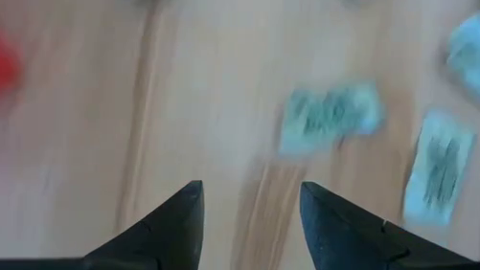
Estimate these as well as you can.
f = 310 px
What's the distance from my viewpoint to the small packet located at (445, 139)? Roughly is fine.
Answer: 16 cm
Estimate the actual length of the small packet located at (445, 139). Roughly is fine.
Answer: 6 cm
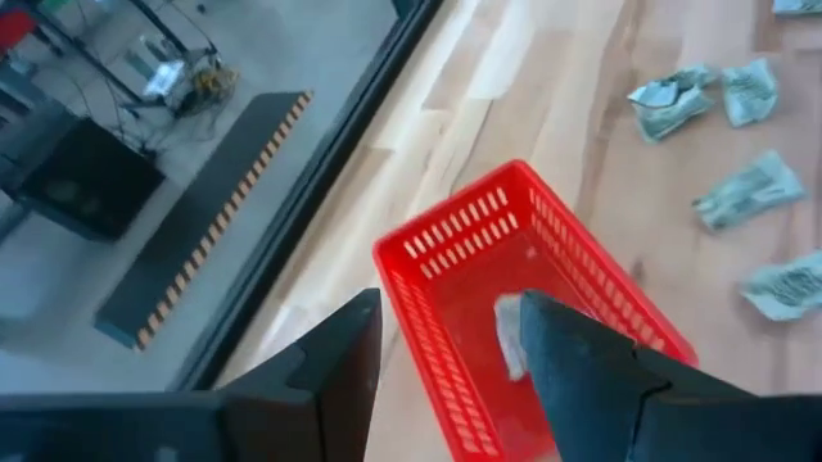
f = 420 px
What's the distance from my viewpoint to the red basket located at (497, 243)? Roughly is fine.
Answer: 29 cm
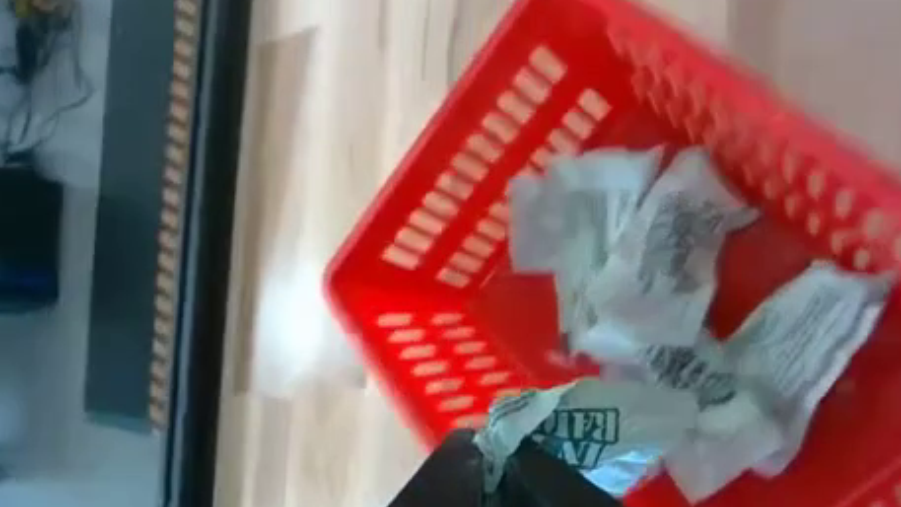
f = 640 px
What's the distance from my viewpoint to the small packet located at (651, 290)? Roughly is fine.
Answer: 16 cm
